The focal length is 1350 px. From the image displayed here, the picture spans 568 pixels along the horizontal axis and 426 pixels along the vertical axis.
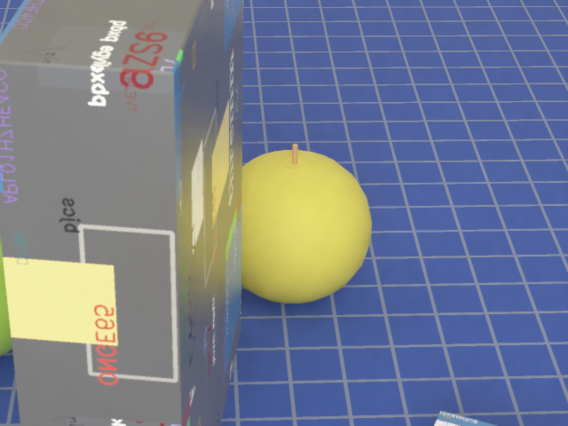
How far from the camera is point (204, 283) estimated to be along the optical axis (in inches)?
20.13

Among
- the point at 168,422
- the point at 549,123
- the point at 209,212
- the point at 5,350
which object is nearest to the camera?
the point at 168,422

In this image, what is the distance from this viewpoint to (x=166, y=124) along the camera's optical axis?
16.26 inches

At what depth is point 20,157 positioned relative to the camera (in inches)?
16.71

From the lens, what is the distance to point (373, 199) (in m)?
0.772

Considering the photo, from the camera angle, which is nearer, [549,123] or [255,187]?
[255,187]

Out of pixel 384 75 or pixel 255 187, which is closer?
pixel 255 187

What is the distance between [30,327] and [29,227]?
0.135ft

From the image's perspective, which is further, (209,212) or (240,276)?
(240,276)

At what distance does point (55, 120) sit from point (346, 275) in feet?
0.892

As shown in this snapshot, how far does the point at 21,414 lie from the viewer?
48.2 centimetres

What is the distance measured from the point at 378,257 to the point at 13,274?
307 millimetres

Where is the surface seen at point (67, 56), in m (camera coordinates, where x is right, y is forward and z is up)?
(-0.066, 0.411, 0.048)

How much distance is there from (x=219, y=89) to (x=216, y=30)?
0.097ft

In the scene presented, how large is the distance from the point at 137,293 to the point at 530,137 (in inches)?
17.59

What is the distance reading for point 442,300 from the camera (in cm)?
69.0

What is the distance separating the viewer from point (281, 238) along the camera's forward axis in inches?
25.17

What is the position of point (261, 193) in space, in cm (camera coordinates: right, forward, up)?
(-1.1, 64.6, 0.9)

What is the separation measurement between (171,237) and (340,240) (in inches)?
8.70

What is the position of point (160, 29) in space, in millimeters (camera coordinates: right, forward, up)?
(-39, 429, 58)

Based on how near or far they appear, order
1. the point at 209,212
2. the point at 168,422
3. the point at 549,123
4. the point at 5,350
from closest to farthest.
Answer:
the point at 168,422
the point at 209,212
the point at 5,350
the point at 549,123

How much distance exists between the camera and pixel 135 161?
42.1 centimetres

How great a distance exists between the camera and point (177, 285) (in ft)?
1.458
